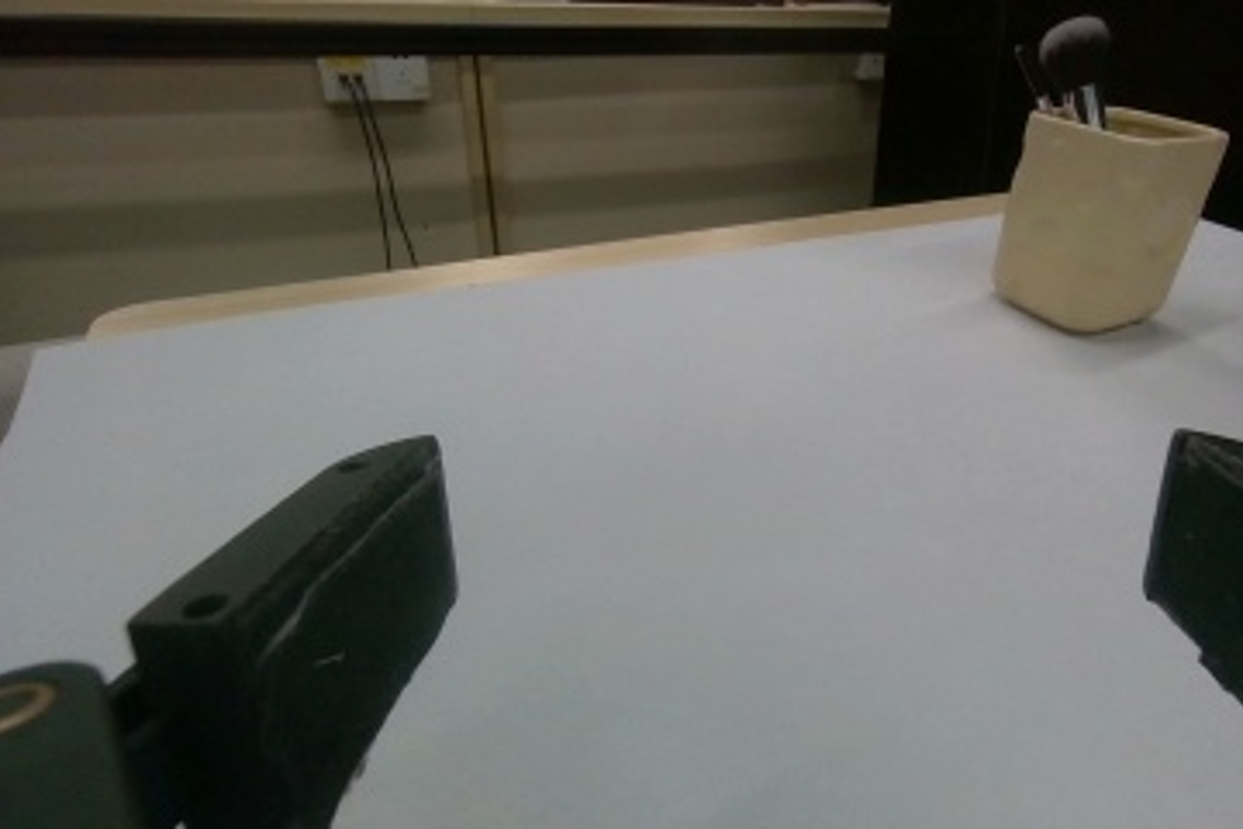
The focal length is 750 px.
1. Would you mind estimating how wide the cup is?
0.096m
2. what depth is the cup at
0.377m
